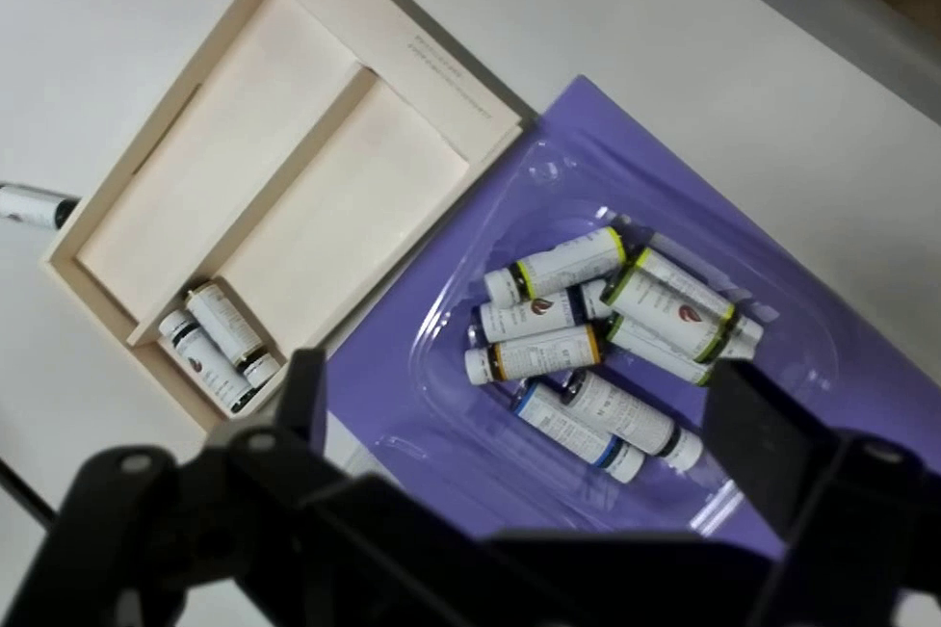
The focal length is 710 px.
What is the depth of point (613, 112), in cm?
39.9
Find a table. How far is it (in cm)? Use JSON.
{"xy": [55, 65], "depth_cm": 49.3}
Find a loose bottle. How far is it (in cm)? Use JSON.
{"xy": [25, 206], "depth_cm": 49.9}
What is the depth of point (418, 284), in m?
0.44
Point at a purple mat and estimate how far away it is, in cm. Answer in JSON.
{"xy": [875, 380], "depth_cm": 38.3}
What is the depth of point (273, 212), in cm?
46.2
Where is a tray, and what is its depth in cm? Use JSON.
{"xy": [344, 212], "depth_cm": 44.8}
